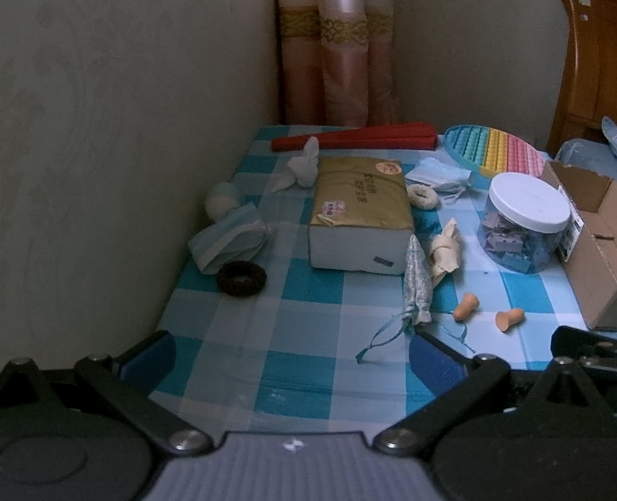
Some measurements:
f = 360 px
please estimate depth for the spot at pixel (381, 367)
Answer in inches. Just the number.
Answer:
10.4
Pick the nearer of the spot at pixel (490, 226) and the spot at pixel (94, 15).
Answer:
spot at pixel (94, 15)
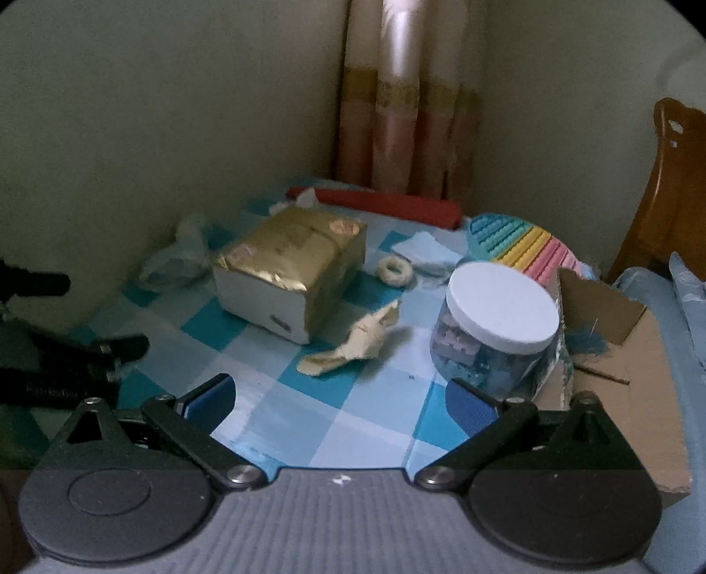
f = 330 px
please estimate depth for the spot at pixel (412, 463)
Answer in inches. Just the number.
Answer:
7.8
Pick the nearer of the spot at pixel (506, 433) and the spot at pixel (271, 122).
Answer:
spot at pixel (506, 433)
